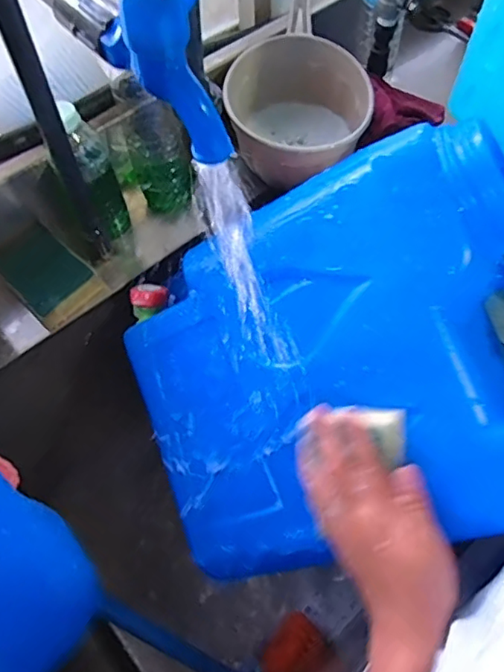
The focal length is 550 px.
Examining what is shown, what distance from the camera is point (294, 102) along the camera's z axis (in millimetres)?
713

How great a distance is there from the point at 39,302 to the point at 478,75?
1.607 feet

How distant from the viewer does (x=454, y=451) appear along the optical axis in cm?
40.8

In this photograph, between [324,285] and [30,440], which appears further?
[30,440]

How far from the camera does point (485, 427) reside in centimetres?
40.6

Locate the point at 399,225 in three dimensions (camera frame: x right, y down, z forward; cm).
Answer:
(11.2, -8.4, 41.0)

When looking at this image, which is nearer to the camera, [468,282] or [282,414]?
[468,282]

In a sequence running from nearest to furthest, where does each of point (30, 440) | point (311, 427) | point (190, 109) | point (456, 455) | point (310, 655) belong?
point (190, 109), point (456, 455), point (311, 427), point (310, 655), point (30, 440)

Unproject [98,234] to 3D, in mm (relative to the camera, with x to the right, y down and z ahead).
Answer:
(-164, -111, 598)

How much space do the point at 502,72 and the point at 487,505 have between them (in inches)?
14.66

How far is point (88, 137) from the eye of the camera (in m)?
0.54

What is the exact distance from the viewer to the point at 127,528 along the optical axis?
108.4 cm

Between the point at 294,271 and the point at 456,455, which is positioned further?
the point at 294,271

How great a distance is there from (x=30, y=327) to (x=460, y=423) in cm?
44.2

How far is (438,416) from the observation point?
0.41m

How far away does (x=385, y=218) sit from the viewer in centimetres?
41.2

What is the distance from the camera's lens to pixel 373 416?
16.63 inches

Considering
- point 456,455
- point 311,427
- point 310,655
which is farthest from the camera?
point 310,655

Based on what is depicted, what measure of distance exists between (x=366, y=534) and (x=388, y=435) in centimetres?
7.1

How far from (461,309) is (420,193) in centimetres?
9.4

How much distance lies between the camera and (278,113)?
69.1 cm

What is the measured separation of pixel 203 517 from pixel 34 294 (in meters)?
0.28

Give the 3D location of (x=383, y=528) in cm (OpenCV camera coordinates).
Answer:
(9.3, 13.5, 40.1)
